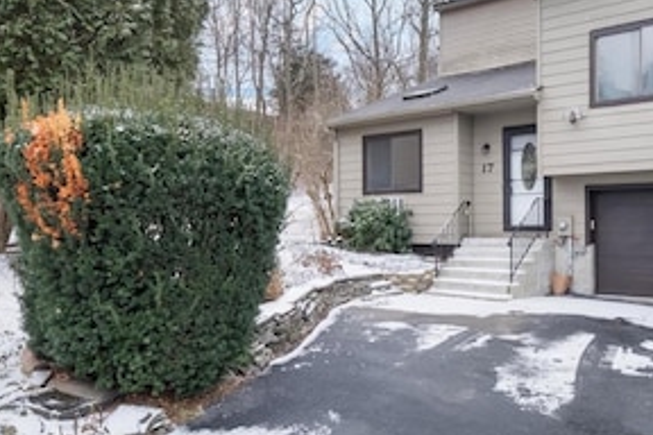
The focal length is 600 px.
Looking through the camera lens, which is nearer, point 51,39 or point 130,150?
point 130,150

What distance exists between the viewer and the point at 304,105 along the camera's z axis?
2112 centimetres

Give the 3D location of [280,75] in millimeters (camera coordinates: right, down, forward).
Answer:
(-1459, -4918, 21169)

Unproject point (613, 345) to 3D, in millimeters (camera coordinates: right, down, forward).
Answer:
(3255, 1444, 6452)

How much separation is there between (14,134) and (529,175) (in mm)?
8487

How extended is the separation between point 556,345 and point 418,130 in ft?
21.7

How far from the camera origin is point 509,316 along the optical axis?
315 inches

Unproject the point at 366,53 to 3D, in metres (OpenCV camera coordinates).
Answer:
(1.52, -5.81, 21.18)

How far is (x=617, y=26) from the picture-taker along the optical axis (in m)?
8.64

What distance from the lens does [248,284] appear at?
5144mm

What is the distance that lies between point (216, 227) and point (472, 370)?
9.25 feet

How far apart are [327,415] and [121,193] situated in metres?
2.30

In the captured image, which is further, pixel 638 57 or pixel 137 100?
pixel 638 57

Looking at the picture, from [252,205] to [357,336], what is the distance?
8.77 feet

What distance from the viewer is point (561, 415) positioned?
183 inches

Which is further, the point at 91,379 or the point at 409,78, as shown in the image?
the point at 409,78

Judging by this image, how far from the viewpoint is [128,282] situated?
15.1 feet

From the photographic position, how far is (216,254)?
4.90 m

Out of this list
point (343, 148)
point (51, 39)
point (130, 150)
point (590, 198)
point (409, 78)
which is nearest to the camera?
point (130, 150)

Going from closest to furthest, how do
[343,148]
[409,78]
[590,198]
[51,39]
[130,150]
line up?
[130,150] < [51,39] < [590,198] < [343,148] < [409,78]

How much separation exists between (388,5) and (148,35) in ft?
44.8

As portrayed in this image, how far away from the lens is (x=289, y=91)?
65.8 feet

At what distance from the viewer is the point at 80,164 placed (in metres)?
4.45
